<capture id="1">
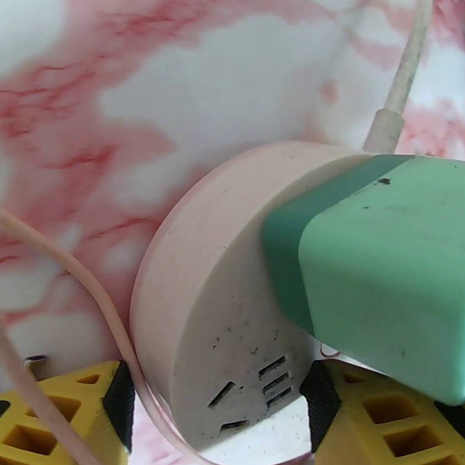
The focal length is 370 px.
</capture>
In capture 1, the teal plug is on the right.
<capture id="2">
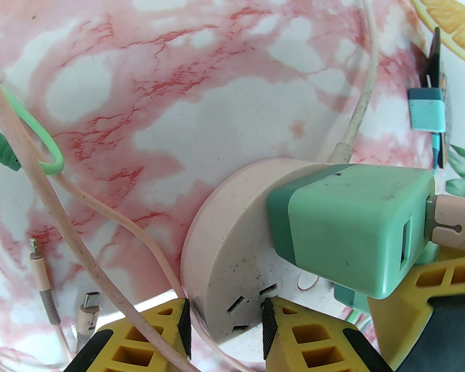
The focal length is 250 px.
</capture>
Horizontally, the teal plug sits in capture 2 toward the right.
